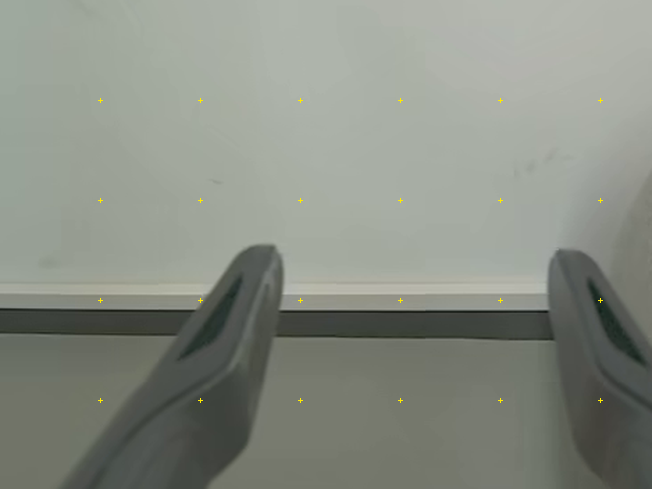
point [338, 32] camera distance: 20.7 inches.
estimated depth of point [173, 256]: 27.9 inches.
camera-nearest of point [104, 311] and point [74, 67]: Point [74, 67].
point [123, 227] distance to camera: 27.4 inches.
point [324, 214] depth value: 25.1 inches.
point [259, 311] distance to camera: 3.7 inches.
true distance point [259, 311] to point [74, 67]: 22.1 inches.
